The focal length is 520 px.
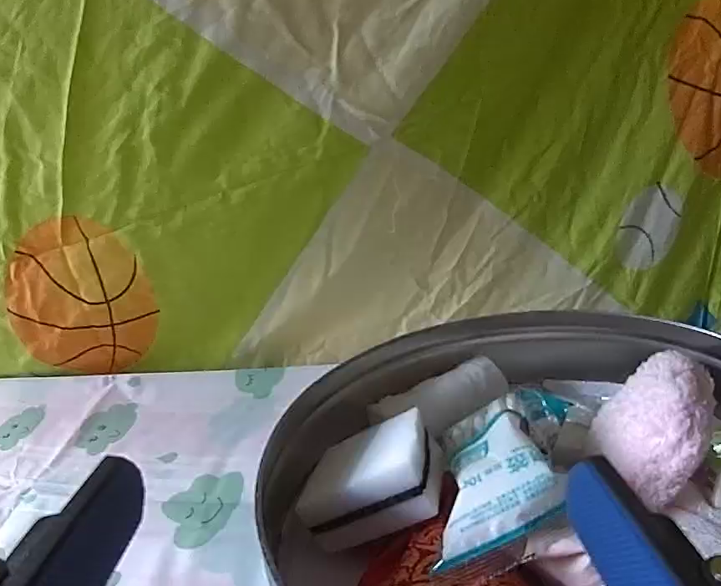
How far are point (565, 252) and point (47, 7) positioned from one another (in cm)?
43.5

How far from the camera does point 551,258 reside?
1.236 feet

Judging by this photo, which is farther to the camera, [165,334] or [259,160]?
[165,334]

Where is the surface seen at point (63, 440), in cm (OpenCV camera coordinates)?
(-22.3, 10.8, 32.5)

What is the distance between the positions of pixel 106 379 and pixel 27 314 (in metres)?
0.091

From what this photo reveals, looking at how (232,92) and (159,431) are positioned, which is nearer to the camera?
(232,92)

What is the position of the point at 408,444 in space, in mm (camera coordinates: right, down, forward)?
(19, 60, 197)

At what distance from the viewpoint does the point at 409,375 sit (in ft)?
0.973

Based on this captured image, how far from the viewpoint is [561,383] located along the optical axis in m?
0.311

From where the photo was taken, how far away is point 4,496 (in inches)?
10.15

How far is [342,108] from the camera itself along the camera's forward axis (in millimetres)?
318

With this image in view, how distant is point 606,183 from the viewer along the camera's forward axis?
1.158 ft

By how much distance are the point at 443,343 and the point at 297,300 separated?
0.438 ft

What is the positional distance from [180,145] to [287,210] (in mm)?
87

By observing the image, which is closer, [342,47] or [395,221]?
[342,47]

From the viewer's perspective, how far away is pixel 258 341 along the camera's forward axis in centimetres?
40.3

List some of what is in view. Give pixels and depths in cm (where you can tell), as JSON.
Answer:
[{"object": "fluffy pink roll", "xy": [661, 421], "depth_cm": 16.5}, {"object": "white sponge", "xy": [368, 484], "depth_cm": 18.4}, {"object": "round metal tin", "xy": [285, 547]}]

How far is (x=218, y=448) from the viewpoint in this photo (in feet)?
1.021
